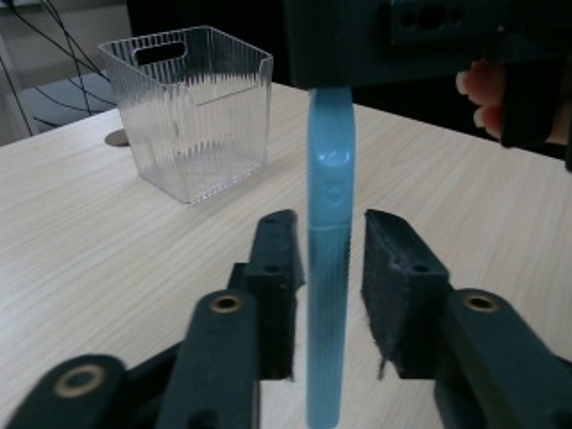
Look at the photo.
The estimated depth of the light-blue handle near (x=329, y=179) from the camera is 8.4 cm.
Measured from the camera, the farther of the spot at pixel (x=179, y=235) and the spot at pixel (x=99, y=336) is the spot at pixel (x=179, y=235).
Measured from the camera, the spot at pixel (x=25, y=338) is 22.2 cm away.
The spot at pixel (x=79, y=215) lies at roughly 31.5 cm from the camera.
